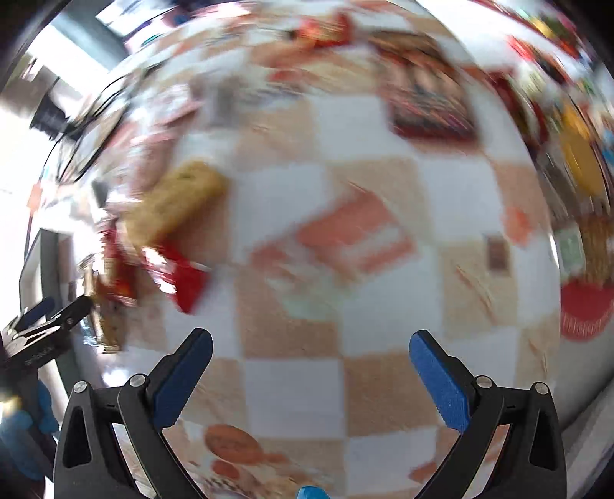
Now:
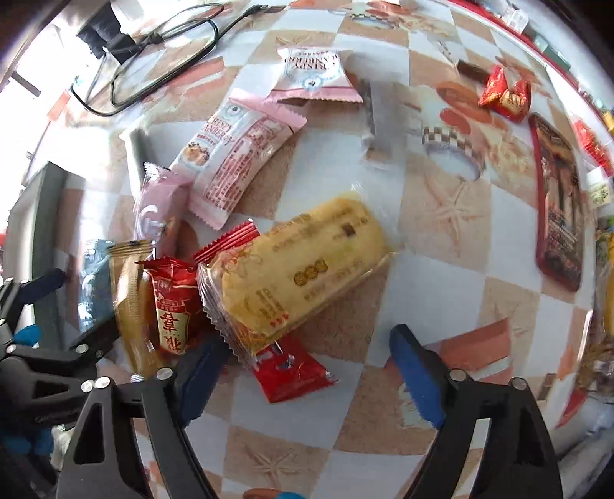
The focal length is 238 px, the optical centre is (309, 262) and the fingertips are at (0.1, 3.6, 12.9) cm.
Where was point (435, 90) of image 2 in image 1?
[263, 64]
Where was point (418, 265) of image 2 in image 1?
[255, 179]
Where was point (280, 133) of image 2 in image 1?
[159, 147]
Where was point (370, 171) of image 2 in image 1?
[211, 140]
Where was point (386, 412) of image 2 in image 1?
[268, 297]
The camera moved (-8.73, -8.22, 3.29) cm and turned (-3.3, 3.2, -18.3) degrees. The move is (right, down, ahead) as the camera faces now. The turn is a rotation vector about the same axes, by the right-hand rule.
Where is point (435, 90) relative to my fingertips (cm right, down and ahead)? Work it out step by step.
Match in image 1: (263, 64)
Lens distortion: too large to triangulate
Estimated depth ≈ 12.9 cm
Right of the camera ≈ 9.8 cm
Down from the camera ≈ -13.5 cm
From the fingertips = (right, down, depth) − fingertips = (9.8, -13.5, 12.9) − (0.1, 3.6, 12.9) = (9.7, -17.1, 0.0) cm
Between the fingers? no
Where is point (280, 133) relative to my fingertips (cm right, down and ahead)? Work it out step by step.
Match in image 1: (159, 147)
Lens distortion: too large to triangulate
Estimated depth ≈ 13.0 cm
Right of the camera ≈ -1.8 cm
Down from the camera ≈ -8.0 cm
From the fingertips = (right, down, depth) − fingertips = (-1.8, -8.0, 13.0) − (0.1, 3.6, 12.9) = (-1.9, -11.6, 0.1) cm
Between the fingers? no
